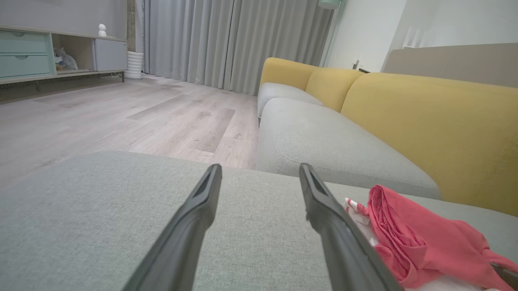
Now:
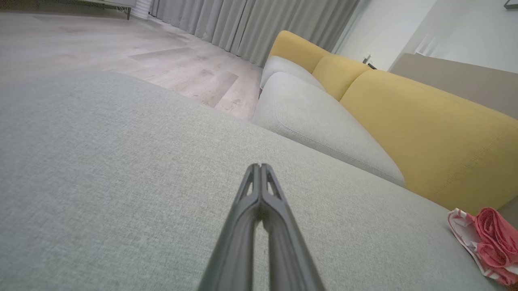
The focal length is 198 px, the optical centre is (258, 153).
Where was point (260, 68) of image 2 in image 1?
[254, 96]
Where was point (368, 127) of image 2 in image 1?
[378, 133]
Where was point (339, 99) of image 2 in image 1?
[339, 110]
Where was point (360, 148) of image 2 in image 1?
[379, 164]
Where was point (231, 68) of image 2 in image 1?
[227, 104]
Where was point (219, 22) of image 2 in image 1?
[208, 64]
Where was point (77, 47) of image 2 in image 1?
[77, 120]
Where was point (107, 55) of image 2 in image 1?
[106, 121]
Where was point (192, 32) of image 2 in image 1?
[185, 79]
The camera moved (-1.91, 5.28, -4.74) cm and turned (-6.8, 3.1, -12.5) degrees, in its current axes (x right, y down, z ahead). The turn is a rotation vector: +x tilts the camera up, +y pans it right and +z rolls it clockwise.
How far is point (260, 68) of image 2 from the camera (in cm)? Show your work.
Same point in image 1: (254, 96)
Lens distortion: small
Corrected for the turn = (254, 96) rotated by (6.8, -3.1, 12.5) degrees = (259, 69)
Shift in x = 259 − 260 = -1 px, too small to triangulate
Depth by eye ≈ 324.3 cm
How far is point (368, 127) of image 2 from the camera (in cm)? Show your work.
Same point in image 1: (378, 133)
Lens distortion: small
Corrected for the turn = (378, 133) rotated by (6.8, -3.1, 12.5) degrees = (369, 135)
Shift in y = 135 − 127 = 8 px, too small to triangulate
Depth by eye ≈ 110.9 cm
